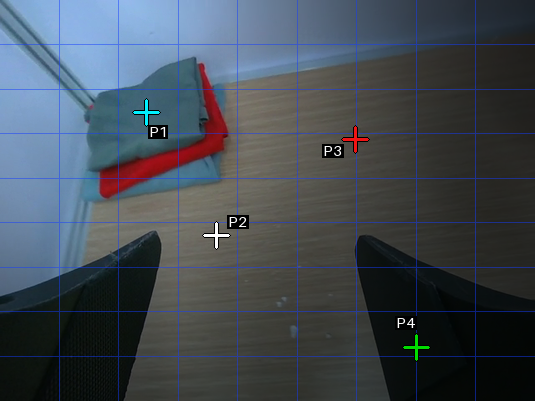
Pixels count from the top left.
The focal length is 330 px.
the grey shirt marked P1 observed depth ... 53 cm
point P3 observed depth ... 56 cm
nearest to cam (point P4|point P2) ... Point P4
